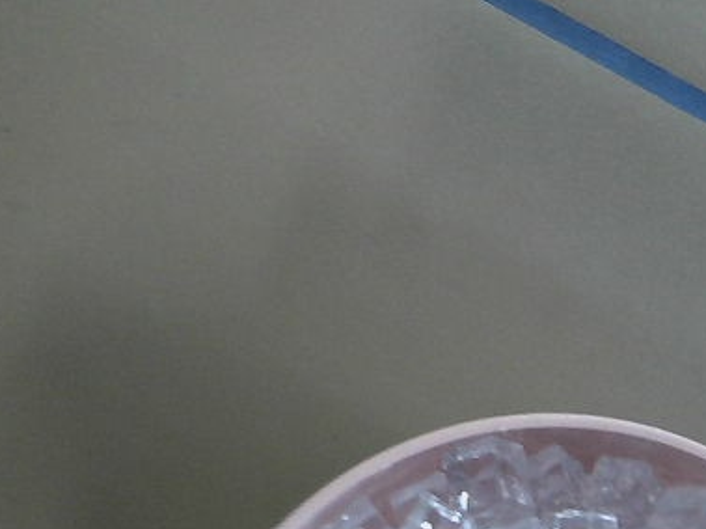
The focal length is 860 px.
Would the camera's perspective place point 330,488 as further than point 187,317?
No

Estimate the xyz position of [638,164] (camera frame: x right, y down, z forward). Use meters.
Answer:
(0.107, -0.038, 0.320)

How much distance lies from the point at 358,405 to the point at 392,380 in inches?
0.61

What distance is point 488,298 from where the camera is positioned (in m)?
0.320

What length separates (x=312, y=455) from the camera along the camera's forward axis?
0.319 metres

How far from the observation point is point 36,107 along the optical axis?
326 mm

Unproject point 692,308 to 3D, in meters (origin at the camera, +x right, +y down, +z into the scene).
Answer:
(0.128, 0.016, 0.318)

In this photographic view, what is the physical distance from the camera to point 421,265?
1.053 ft

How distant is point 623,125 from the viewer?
1.052ft

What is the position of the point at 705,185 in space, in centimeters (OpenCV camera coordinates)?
(13.3, -3.0, 31.9)

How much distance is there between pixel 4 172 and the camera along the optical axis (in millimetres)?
326

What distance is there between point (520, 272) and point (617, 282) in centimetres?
3.7

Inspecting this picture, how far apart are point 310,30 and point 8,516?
0.692ft

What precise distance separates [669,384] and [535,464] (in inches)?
2.98

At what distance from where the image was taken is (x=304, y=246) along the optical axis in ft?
1.057

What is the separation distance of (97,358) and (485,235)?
0.493 feet

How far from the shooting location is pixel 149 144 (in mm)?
325

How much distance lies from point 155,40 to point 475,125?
123 millimetres

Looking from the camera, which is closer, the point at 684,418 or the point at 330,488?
the point at 330,488

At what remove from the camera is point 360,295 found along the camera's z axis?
321mm
